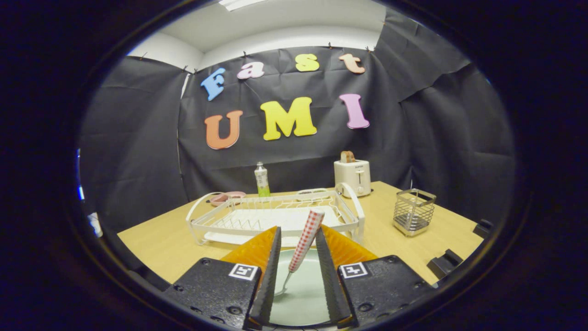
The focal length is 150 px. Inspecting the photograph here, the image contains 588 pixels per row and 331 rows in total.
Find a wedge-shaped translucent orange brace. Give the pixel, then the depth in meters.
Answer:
(254,250), 0.091 meters

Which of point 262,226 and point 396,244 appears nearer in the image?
point 396,244

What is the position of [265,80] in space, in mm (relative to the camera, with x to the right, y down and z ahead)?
(-248, -779, 914)

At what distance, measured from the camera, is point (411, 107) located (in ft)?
2.44

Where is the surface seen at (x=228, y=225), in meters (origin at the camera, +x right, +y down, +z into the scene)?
(-0.214, 0.198, 0.386)

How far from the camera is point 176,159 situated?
2.920 feet

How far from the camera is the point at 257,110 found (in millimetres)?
938

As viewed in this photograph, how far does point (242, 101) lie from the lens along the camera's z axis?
928 mm

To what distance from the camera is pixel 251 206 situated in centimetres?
58.9

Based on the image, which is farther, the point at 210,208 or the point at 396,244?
the point at 210,208

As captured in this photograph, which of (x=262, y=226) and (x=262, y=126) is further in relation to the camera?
(x=262, y=126)

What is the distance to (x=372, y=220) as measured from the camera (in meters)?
0.36

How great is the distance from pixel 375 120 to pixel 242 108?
38.34 inches

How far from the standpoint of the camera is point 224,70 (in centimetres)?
89.1

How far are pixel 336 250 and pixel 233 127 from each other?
1064 millimetres

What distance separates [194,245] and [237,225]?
16.6cm

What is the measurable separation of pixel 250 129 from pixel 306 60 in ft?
2.70

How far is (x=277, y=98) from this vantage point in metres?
0.93
